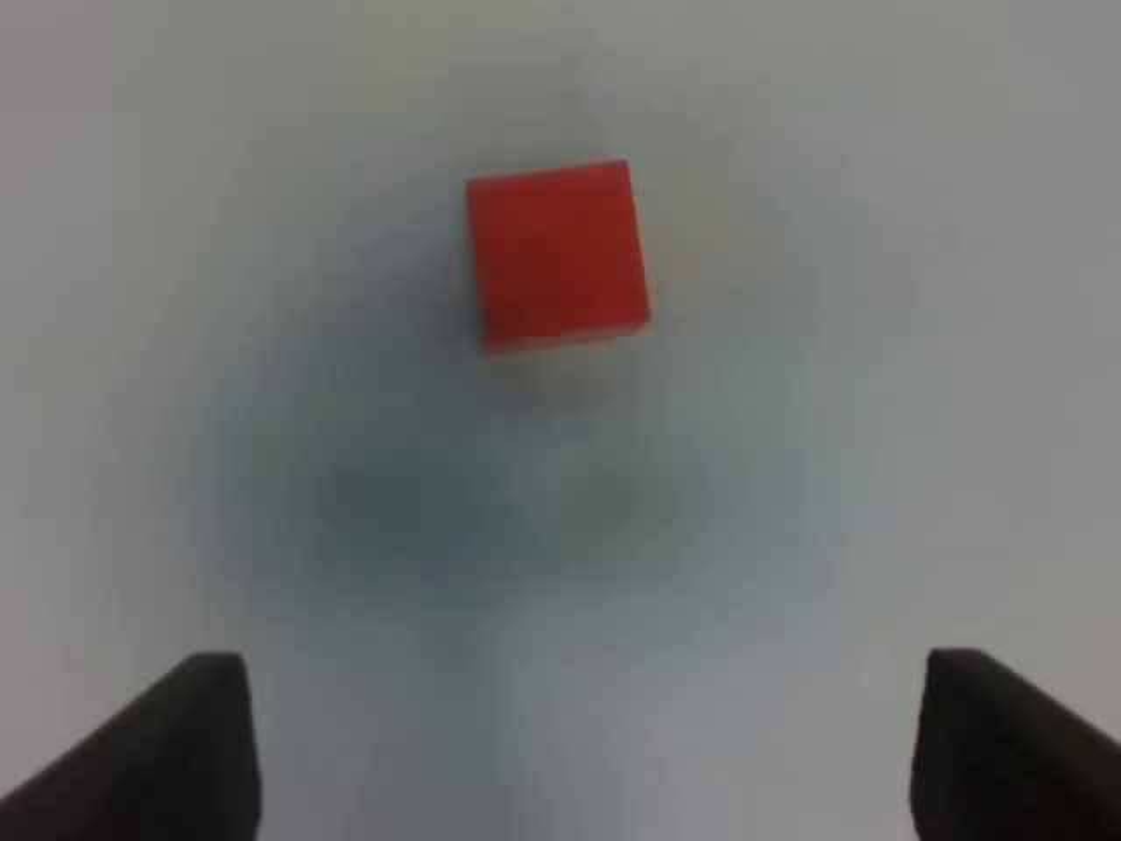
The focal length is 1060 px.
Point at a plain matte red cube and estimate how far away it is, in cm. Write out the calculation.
Pixel: (556, 251)
Edge pixels: (547, 170), (569, 342)
Apparent size = sqrt((569 - 547)**2 + (342 - 170)**2) = 173 px
Actual size ~ 4.3 cm
Distance = focal length * actual size / apparent size = 1060 * 4.3 / 173 = 26.3 cm
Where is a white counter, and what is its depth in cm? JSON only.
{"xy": [876, 440], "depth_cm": 30.2}
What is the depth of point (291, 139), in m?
0.298
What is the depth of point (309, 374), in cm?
29.3
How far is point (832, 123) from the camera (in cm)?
30.8
